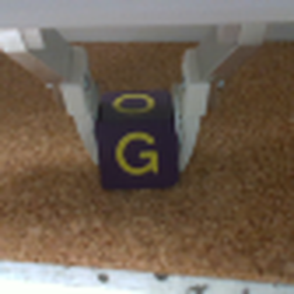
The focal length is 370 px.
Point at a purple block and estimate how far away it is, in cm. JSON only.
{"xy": [134, 134], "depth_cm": 16.5}
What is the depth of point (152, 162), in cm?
17.1
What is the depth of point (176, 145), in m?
0.168
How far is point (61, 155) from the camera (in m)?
0.196
